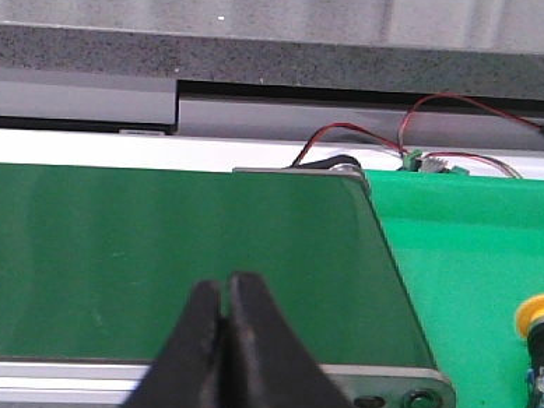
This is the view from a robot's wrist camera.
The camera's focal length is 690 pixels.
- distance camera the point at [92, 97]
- 22.5 inches
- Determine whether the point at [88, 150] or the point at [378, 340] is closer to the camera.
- the point at [378, 340]
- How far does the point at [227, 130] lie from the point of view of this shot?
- 23.5 inches
